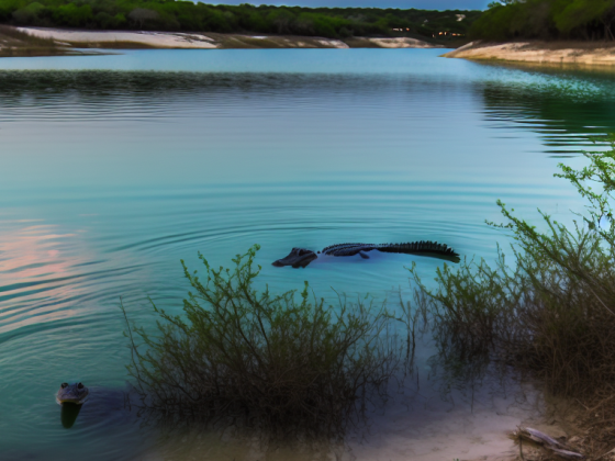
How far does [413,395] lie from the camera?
652 cm

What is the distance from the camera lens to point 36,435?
604 centimetres

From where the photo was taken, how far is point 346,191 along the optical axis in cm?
1538

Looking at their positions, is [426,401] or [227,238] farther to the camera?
[227,238]

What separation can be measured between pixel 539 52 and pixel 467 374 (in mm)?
78397

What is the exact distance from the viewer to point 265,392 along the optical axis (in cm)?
582

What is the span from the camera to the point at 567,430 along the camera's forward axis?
223 inches

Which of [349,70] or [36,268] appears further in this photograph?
[349,70]

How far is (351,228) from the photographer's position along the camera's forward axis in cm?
1272

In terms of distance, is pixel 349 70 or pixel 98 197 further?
pixel 349 70

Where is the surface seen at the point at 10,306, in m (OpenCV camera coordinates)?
(-3.61, 0.93, 8.68)

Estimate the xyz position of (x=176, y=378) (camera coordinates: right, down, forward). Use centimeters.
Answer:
(-116, 131, 631)

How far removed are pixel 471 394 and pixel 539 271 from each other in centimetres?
177

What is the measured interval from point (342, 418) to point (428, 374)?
1254 millimetres

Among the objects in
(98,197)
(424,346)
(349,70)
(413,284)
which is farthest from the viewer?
(349,70)

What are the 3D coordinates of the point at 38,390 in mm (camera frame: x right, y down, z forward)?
(-2536, 1509, 6742)

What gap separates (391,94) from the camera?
39.2m

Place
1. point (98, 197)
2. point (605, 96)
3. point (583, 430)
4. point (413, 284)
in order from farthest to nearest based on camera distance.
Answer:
point (605, 96)
point (98, 197)
point (413, 284)
point (583, 430)

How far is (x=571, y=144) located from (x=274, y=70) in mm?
43088

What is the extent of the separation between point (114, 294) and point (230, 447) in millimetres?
4064

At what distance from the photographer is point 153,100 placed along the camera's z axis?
34.2 m

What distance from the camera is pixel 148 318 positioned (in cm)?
846

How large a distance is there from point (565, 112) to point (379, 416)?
26.3 meters
